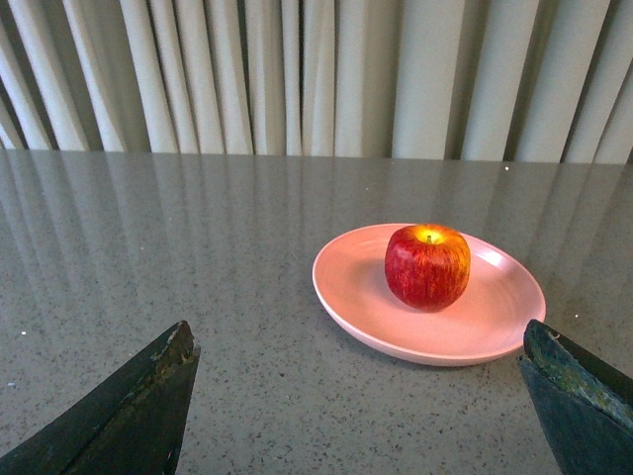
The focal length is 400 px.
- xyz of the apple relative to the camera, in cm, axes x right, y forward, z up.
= (8.5, 30.3, -1.0)
